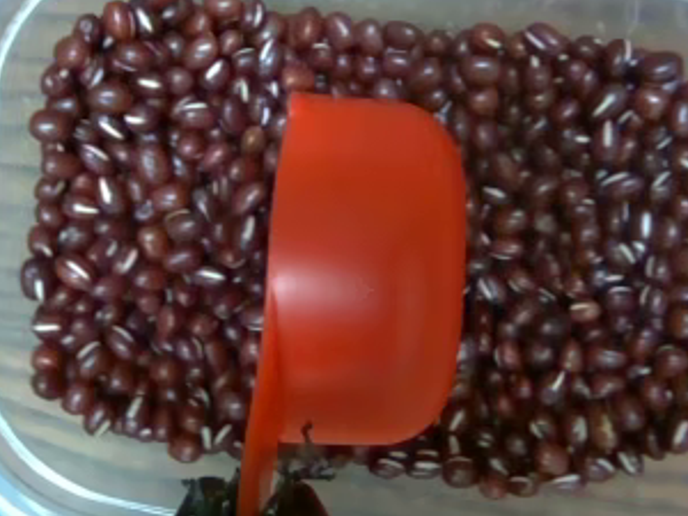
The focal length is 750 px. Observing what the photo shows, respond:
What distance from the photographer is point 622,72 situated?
147mm

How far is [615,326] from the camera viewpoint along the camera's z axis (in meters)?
0.154

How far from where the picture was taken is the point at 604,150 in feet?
0.482

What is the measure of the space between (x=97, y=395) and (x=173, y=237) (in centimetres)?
3.5

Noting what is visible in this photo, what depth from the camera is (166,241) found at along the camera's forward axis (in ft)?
0.467

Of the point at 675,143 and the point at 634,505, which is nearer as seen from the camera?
the point at 675,143

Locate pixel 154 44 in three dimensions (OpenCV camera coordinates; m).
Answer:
(-0.036, -0.040, 0.137)

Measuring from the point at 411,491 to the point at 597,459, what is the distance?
0.057 meters

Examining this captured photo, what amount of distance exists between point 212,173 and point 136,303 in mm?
30

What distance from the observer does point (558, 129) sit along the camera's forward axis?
5.85 inches

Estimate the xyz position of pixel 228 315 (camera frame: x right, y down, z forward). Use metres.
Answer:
(-0.023, 0.011, 0.145)

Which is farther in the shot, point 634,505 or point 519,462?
point 634,505

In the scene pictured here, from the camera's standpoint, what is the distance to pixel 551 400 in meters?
0.154

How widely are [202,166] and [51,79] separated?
32 mm

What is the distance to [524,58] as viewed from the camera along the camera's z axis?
0.146 metres

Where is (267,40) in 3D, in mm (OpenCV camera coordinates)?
(-15, -41, 140)

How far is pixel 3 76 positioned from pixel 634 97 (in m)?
0.115

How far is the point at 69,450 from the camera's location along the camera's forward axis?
0.188m

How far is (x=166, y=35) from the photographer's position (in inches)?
5.43
